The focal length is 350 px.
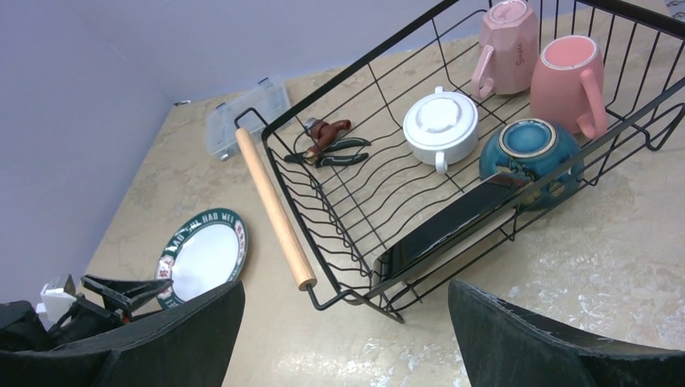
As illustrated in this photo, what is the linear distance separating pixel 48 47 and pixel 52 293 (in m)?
0.577

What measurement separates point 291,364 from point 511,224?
13.85 inches

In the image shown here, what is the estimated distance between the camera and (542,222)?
44.4cm

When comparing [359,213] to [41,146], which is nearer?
[359,213]

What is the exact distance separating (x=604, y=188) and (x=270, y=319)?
490 mm

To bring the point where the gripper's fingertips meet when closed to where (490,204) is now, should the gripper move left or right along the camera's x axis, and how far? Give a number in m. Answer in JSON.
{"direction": "right", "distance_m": 0.122}

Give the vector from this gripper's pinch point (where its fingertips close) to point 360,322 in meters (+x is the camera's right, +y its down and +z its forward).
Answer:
(0.018, 0.132, 0.325)

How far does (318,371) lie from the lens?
461 millimetres

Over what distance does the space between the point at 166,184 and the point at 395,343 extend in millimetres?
650

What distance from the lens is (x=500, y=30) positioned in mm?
462

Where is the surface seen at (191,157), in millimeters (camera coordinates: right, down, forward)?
(-376, -97, 832)

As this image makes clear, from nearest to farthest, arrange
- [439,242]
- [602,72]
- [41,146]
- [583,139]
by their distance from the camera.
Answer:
1. [439,242]
2. [602,72]
3. [583,139]
4. [41,146]

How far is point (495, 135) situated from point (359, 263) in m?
0.255

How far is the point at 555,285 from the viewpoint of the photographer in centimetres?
40.3

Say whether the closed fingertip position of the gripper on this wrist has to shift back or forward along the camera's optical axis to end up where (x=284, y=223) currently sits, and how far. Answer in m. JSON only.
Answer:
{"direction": "forward", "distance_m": 0.199}

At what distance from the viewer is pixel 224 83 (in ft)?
2.987

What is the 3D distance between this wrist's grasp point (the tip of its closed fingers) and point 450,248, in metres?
0.195

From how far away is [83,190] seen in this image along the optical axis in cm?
79.2

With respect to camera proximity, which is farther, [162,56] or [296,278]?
[162,56]

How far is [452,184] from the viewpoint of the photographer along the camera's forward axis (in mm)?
517

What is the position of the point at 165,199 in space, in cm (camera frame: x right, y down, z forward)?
(-41.2, 0.3, 78.5)

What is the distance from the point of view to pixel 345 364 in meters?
0.452

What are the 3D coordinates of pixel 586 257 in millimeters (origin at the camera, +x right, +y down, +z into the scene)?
(278, 70, 406)

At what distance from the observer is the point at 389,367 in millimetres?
429

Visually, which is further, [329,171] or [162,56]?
[162,56]

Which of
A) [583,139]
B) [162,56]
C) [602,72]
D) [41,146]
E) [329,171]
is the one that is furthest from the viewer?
[162,56]

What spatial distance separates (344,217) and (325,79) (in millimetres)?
368
